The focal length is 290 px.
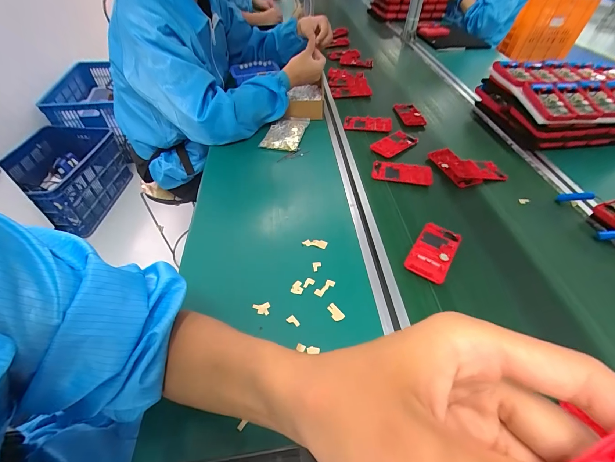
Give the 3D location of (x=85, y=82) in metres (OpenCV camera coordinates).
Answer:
(-1.525, -1.014, 1.973)

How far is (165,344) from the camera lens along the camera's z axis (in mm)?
264

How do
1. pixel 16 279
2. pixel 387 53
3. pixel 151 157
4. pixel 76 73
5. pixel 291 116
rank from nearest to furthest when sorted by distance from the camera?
1. pixel 16 279
2. pixel 291 116
3. pixel 151 157
4. pixel 387 53
5. pixel 76 73

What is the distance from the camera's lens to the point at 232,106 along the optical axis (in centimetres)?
64.3

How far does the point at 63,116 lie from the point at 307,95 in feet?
5.360

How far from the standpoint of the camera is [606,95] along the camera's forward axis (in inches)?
26.42

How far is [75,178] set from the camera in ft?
4.646

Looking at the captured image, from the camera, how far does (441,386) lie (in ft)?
0.390

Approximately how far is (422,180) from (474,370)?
0.544 metres

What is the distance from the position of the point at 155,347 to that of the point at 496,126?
3.032ft

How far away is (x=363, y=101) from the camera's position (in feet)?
2.987

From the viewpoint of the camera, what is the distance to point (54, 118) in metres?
1.616

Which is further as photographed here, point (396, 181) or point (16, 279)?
point (396, 181)

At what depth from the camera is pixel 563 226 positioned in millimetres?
573

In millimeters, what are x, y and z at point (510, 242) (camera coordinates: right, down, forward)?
(438, 25, 621)

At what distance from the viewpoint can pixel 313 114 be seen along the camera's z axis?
80.3cm

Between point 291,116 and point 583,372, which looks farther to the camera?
point 291,116

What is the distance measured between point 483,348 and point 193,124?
707 millimetres

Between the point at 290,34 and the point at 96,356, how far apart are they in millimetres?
920

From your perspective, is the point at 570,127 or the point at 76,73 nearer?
the point at 570,127

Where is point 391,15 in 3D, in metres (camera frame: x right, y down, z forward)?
(0.448, -1.150, 1.535)

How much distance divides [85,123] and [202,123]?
1.507 metres

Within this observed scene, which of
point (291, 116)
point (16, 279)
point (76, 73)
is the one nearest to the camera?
point (16, 279)
